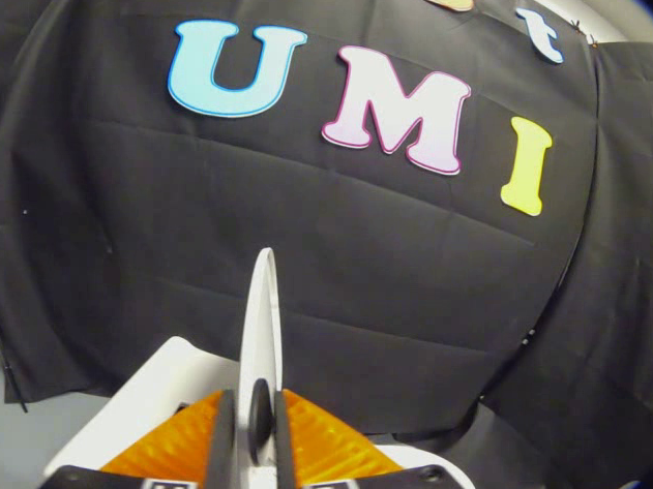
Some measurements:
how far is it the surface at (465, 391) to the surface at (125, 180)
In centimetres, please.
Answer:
It comes to 135.6 cm.
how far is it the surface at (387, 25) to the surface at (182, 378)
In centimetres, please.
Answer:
It comes to 108.6 cm.
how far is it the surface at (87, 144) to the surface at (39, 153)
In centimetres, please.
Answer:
It comes to 19.7 cm.
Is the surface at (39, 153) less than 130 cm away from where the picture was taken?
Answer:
yep
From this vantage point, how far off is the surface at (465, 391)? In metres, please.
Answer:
I'd estimate 1.028 m.
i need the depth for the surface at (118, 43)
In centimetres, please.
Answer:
Estimated at 66.2 cm.
